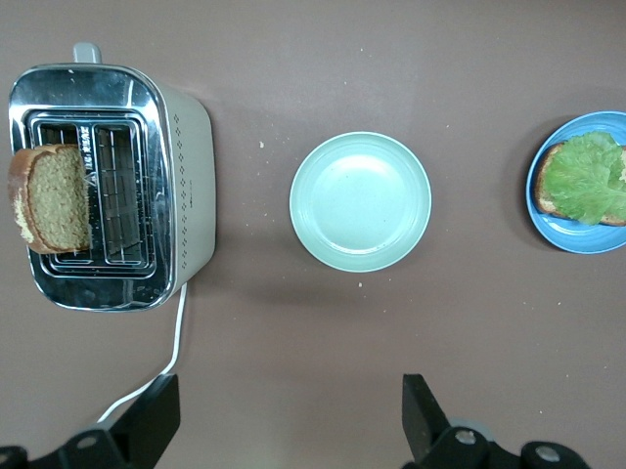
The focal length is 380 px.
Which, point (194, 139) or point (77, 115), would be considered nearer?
point (77, 115)

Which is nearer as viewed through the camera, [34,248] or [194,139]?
[34,248]

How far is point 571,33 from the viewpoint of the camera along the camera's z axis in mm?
509

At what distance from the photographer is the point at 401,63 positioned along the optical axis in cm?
51.8

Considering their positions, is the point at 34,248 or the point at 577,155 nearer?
the point at 34,248

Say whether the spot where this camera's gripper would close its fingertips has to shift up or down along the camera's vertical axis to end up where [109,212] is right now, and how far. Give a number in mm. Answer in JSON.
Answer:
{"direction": "up", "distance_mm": 89}

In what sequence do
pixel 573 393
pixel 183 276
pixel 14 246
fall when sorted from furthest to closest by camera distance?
pixel 573 393
pixel 14 246
pixel 183 276

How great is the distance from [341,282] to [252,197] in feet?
0.609

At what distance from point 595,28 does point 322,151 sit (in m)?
0.402

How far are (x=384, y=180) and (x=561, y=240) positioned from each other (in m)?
0.275

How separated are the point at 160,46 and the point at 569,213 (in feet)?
2.012

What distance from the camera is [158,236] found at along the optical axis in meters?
0.384

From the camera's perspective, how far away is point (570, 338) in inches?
23.58

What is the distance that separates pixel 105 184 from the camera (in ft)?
1.259

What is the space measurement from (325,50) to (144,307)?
40.0 cm

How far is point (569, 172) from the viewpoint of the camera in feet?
1.670

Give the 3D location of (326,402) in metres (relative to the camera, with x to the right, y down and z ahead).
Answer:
(0.016, 0.270, 0.624)

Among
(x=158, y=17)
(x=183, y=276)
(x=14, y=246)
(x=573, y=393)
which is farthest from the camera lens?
(x=573, y=393)

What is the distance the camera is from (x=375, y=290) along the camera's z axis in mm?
584

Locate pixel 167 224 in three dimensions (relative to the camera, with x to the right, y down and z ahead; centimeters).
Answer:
(-15.1, -1.5, 38.3)

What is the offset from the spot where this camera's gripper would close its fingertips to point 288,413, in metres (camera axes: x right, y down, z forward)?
(-0.037, 0.230, 0.465)

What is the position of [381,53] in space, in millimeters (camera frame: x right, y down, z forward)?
(89, -254, 515)

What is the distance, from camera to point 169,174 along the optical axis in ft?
1.228

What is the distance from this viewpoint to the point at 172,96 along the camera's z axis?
15.59 inches

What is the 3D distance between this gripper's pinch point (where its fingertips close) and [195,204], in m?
0.332

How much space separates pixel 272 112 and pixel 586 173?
436 millimetres

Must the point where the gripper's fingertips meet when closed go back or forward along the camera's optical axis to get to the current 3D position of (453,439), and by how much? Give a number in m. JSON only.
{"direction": "back", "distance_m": 0.061}
